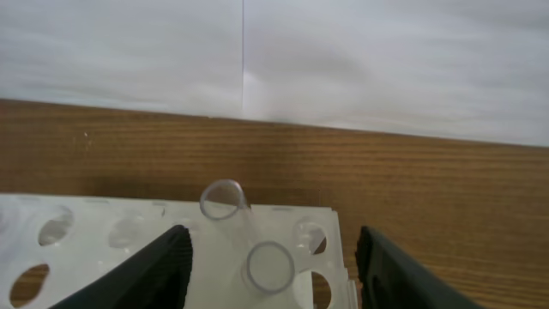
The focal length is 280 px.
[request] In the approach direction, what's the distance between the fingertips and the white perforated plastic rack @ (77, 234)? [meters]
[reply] 0.019 m
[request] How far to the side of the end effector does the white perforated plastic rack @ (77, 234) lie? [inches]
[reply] Left 3.5 in
